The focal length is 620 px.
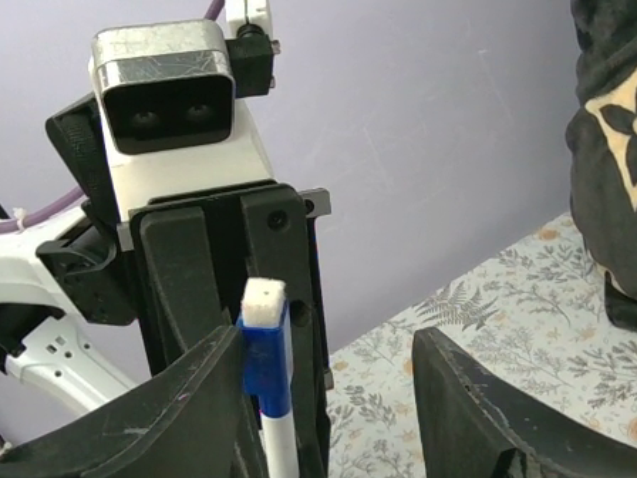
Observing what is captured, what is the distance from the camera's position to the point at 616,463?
0.067 meters

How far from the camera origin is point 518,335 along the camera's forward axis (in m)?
0.753

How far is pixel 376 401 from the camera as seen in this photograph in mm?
750

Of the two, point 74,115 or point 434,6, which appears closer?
point 74,115

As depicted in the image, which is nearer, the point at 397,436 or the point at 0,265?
the point at 0,265

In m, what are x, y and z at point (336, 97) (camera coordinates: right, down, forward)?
(0.024, -0.184, 0.813)

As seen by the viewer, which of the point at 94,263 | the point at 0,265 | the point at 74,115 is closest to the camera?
the point at 74,115

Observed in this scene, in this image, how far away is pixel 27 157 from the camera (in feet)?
2.311

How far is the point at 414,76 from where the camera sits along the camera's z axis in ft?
2.766

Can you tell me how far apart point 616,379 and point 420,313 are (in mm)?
291

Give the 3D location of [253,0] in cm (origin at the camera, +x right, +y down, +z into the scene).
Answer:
(-2.3, -8.4, 22.1)

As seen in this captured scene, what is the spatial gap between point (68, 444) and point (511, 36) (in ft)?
2.983

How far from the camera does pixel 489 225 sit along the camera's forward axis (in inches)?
37.82

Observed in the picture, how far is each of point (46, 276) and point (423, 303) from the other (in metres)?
0.597

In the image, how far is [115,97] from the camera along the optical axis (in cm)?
19.3

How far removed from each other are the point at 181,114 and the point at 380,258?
71.7 cm

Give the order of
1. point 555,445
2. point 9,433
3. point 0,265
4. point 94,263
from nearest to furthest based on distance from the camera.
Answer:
point 555,445, point 94,263, point 0,265, point 9,433

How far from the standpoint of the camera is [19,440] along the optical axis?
2.570ft

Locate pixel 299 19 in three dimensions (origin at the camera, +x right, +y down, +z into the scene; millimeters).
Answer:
(-23, -269, 766)

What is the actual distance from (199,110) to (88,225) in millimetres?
185

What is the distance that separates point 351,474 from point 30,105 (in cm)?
53.9

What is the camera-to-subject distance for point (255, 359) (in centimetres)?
15.3

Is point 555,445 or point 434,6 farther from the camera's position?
point 434,6
